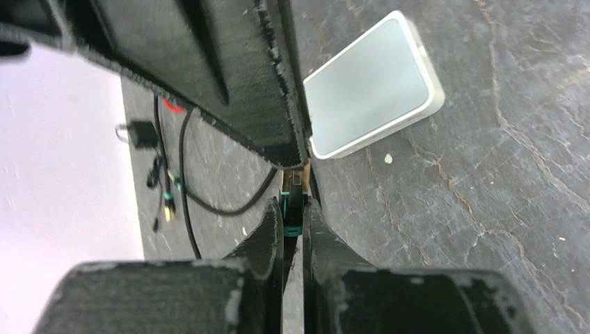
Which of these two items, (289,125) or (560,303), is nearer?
(289,125)

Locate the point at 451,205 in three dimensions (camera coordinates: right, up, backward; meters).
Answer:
(0.101, -0.025, -0.199)

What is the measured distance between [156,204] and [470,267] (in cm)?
49.9

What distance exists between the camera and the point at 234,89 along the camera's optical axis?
0.320ft

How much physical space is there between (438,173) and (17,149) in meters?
0.663

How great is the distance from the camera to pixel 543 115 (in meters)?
0.165

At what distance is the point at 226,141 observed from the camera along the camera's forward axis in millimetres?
375

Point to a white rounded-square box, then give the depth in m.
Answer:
(371, 87), 0.210 m

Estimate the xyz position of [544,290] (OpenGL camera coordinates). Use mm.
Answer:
(137, -69, -168)

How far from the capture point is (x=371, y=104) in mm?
211

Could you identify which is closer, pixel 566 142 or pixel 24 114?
pixel 566 142

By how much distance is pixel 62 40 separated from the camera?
87mm

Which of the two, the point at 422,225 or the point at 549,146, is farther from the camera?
the point at 422,225

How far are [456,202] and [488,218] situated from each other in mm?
20

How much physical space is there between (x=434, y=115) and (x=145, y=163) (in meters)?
0.520

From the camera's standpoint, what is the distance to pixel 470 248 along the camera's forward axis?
19.2cm

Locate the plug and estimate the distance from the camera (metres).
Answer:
(293, 209), 0.125 metres

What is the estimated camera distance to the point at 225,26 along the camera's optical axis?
8.6cm

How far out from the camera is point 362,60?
0.214 m
